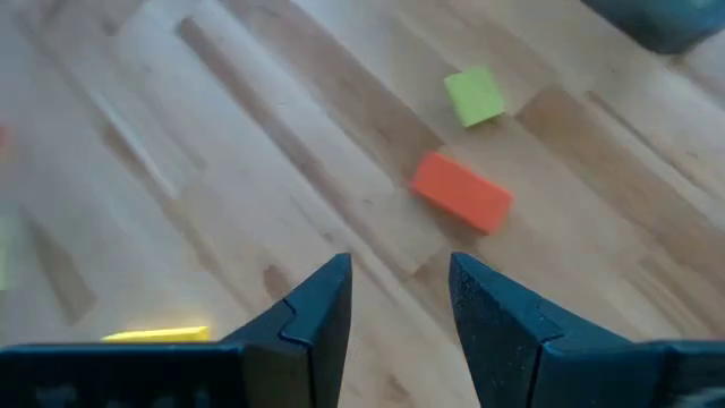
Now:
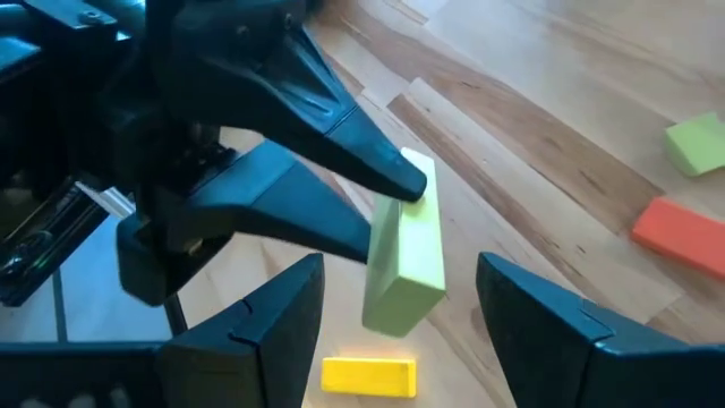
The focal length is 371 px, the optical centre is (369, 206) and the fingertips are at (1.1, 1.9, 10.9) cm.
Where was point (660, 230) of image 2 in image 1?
[437, 185]
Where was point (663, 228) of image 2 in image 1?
[439, 183]
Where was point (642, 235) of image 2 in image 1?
[421, 189]
